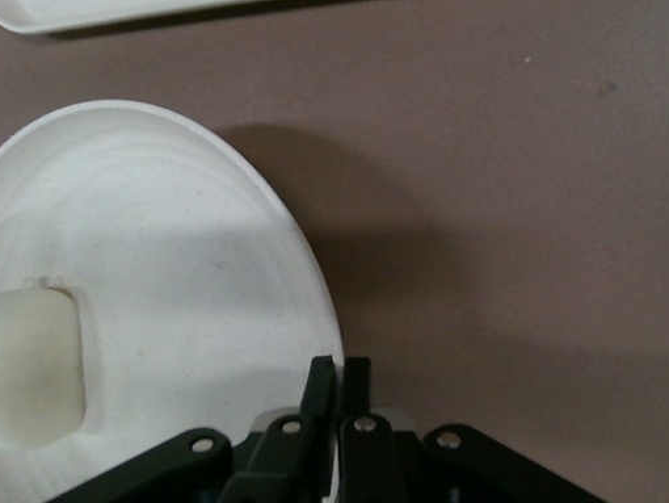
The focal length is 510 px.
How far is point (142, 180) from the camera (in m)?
0.189
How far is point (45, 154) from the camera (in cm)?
18.5
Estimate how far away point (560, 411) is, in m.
0.197
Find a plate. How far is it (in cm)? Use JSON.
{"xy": [175, 238], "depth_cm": 19.4}
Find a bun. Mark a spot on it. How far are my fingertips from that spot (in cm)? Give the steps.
Where the fingertips would meet: at (341, 385), depth ≈ 16.4 cm
Bun: at (15, 368), depth ≈ 18.4 cm
Forward = object depth - fingertip depth = 18.4 - 16.4 = 2.0 cm
Right of the fingertips ≈ -12.1 cm
Down from the fingertips ≈ 0.2 cm
Total distance = √(forward² + right² + down²) = √(2.0² + (-12.1)² + 0.2²) = 12.3 cm
